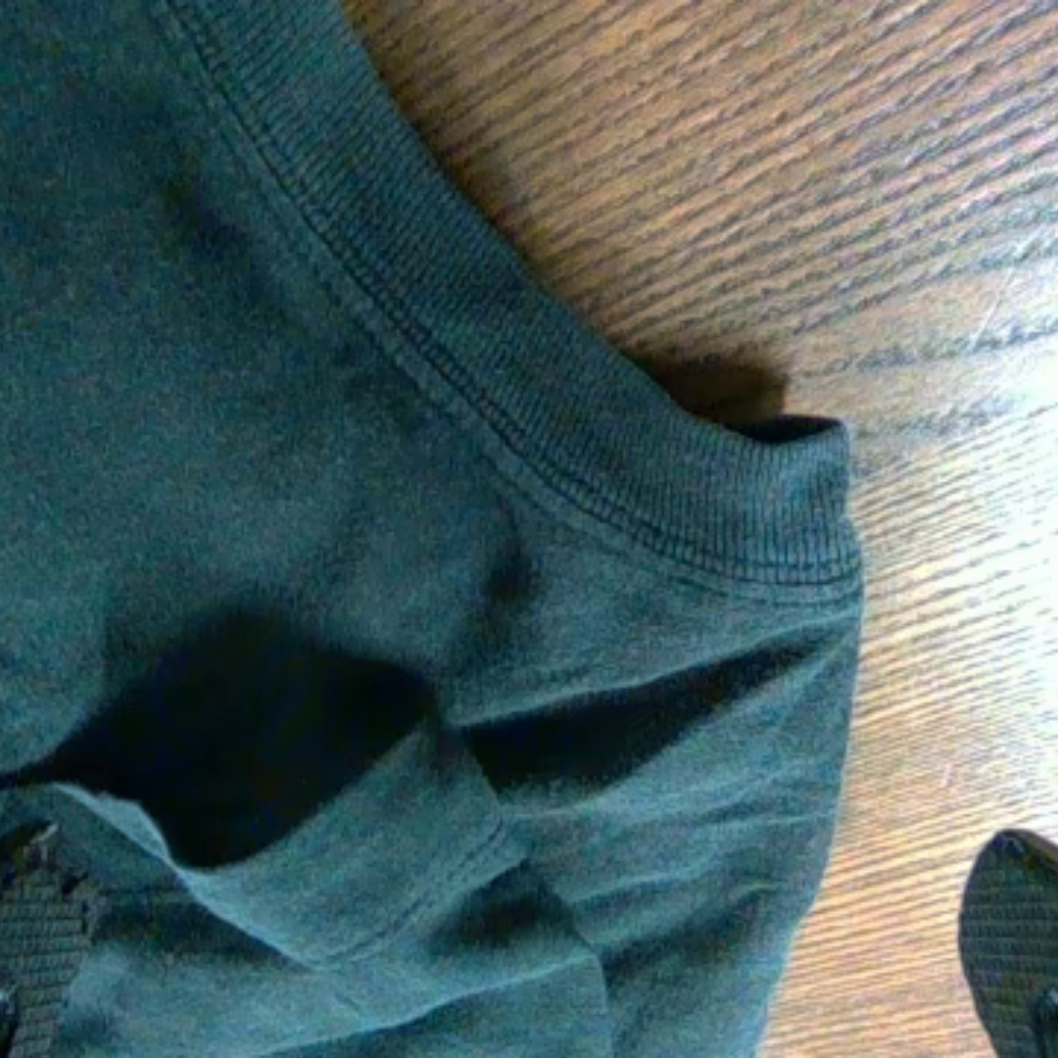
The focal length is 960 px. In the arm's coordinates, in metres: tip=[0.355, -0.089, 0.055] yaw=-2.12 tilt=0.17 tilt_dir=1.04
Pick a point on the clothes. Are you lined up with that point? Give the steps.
Clothes: pixel (36, 386)
Where the gripper would land: (582, 621)
Offset right in the image ≈ -0.085 m
Offset up in the image ≈ 0.030 m
Image right, in the arm's axes = (cos(yaw), sin(yaw)) = (cos(-2.12), sin(-2.12)) = (-0.522, -0.853)
Image up, in the arm's axes = (-sin(yaw), cos(yaw)) = (0.853, -0.522)
Move = offset right × image right + offset up × image up = -0.085 × (-0.522, -0.853) + 0.030 × (0.853, -0.522) = (0.070, 0.057) m
Target = tip + move = (0.355, -0.089) + (0.070, 0.057) = (0.425, -0.032) m
Distance to move = √(0.070² + 0.057²) = 0.090 m
Lined up (within 0.02 m)? 0.090 ≥ 0.02, so no
